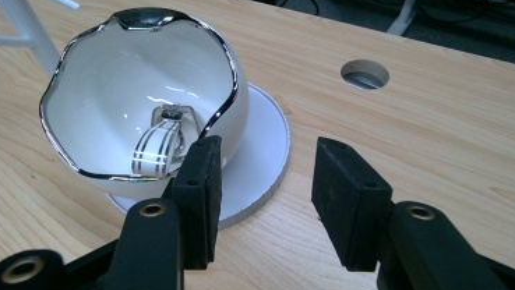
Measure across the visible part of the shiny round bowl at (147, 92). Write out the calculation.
True size ≈ 12.6 cm
Opposite edges: (52, 144), (236, 58)
Apparent size = √((236 - 52)² + (144 - 58)²) = 203 px
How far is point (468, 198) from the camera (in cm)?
23.0
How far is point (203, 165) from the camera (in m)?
0.086
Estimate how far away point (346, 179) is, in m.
0.081
